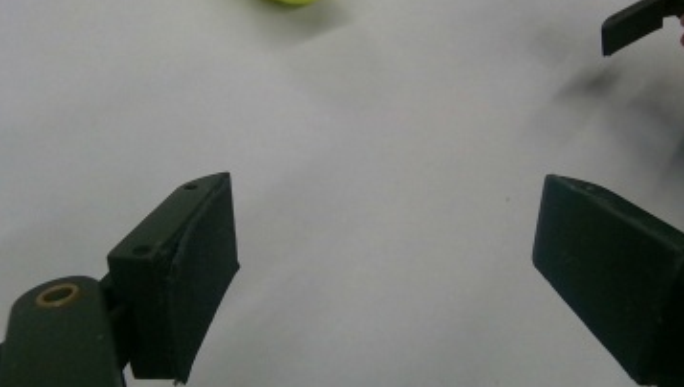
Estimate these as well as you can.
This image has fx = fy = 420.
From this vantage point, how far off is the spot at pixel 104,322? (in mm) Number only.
58

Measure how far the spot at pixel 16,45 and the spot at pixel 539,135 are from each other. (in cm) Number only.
28.8

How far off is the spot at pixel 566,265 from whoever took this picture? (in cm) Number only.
9.0

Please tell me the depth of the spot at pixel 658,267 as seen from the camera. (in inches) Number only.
2.7

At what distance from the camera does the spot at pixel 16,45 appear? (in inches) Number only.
7.3

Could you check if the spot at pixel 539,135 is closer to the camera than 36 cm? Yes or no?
yes

